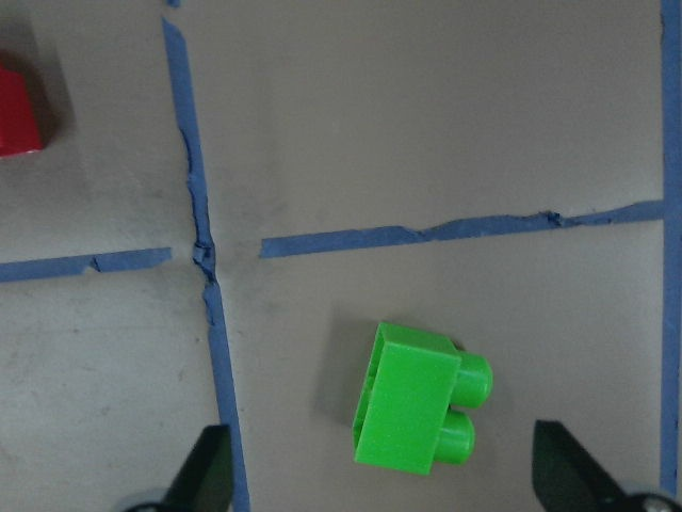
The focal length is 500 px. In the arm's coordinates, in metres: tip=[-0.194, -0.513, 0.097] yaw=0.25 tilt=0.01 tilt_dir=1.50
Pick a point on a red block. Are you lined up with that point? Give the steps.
Red block: pixel (19, 138)
Going straight down, the gripper lands at: (365, 344)
Gap right in the image: about -0.159 m
Gap up in the image: about 0.109 m
Image right, in the arm's axes = (cos(yaw), sin(yaw)) = (cos(0.25), sin(0.25)) = (0.969, 0.247)
Image up, in the arm's axes = (-sin(yaw), cos(yaw)) = (-0.247, 0.969)
Move = gap right * image right + gap up * image up = -0.159 * (0.969, 0.247) + 0.109 * (-0.247, 0.969) = (-0.181, 0.066) m
Target = tip + move = (-0.194, -0.513) + (-0.181, 0.066) = (-0.375, -0.447) m
Distance to move = sqrt((-0.181)^2 + 0.066^2) = 0.193 m
Lined up (within 0.02 m)? 0.193 >= 0.02, so no
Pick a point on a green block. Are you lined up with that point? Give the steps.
Green block: pixel (406, 427)
Going straight down, the gripper lands at: (365, 344)
Gap right in the image: about 0.017 m
Gap up in the image: about -0.032 m
Image right, in the arm's axes = (cos(yaw), sin(yaw)) = (cos(0.25), sin(0.25)) = (0.969, 0.247)
Image up, in the arm's axes = (-sin(yaw), cos(yaw)) = (-0.247, 0.969)
Move = gap right * image right + gap up * image up = 0.017 * (0.969, 0.247) + (-0.032) * (-0.247, 0.969) = (0.024, -0.027) m
Target = tip + move = (-0.194, -0.513) + (0.024, -0.027) = (-0.170, -0.540) m
Distance to move = sqrt(0.024^2 + (-0.027)^2) = 0.036 m
Lined up (within 0.02 m)? 0.036 >= 0.02, so no
